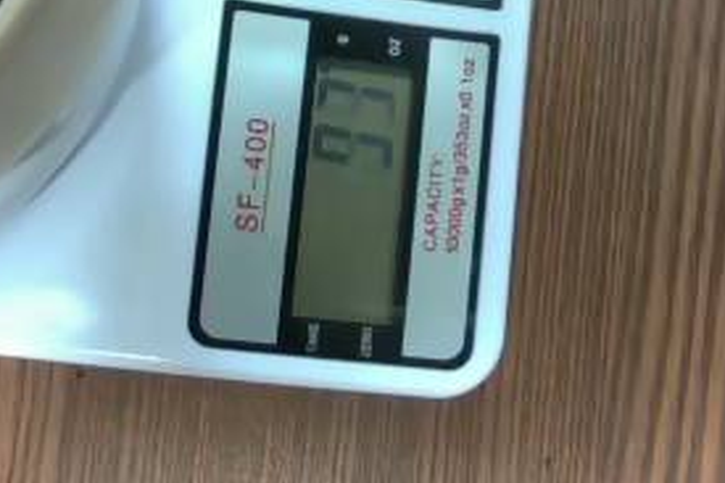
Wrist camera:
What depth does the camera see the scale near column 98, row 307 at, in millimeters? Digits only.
162
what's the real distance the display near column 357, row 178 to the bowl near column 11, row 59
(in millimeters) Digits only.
86
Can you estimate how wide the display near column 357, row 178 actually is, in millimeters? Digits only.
20
